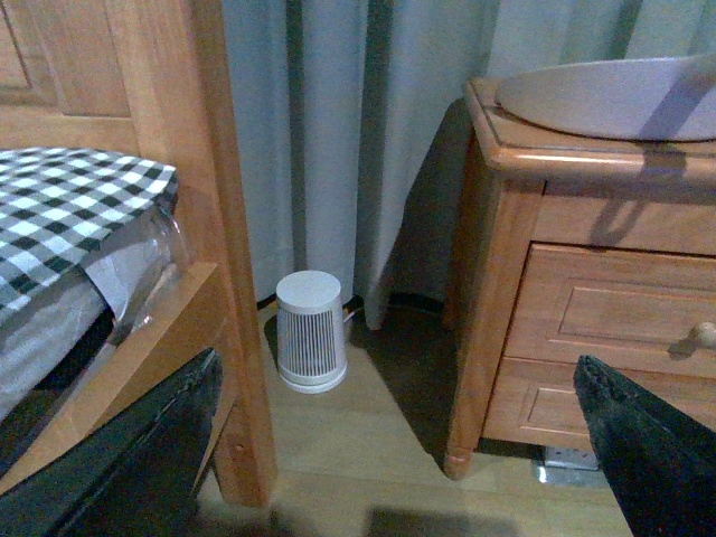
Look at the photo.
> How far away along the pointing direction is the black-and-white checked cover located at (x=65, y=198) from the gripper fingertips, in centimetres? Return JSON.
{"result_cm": 18.9}
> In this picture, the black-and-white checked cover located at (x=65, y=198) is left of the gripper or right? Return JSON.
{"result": "left"}
